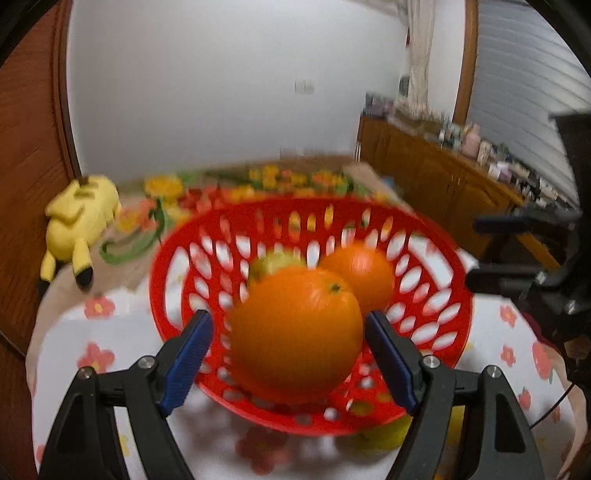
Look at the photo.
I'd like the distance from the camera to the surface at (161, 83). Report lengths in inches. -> 50.4
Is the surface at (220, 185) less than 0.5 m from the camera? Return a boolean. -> False
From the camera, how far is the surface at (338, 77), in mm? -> 1708
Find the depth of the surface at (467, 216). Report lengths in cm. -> 118.2
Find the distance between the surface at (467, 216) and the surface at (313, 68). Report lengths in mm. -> 1616
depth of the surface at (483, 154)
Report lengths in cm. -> 116.5
